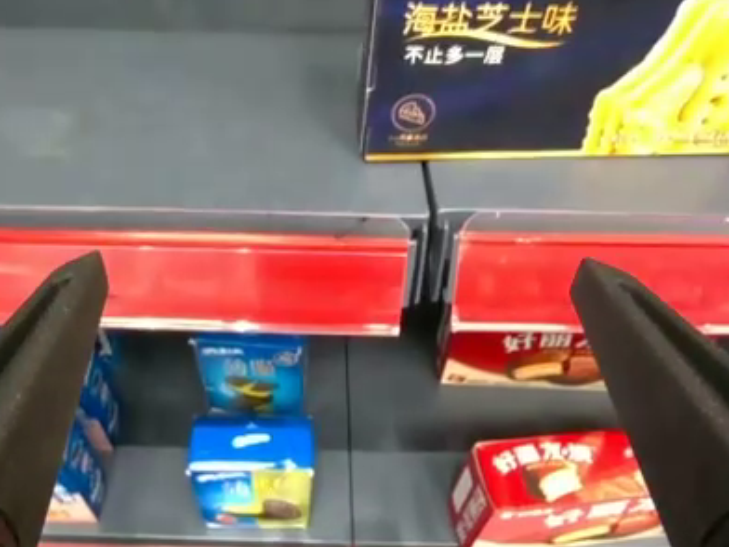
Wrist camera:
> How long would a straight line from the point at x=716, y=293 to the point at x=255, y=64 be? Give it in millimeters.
227 mm
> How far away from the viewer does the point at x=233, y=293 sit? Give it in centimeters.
23.8 cm
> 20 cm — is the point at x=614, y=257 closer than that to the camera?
no
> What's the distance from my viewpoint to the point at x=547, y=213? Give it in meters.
0.237 m
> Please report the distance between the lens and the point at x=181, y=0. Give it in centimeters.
34.1 cm
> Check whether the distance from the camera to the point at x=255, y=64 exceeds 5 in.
yes
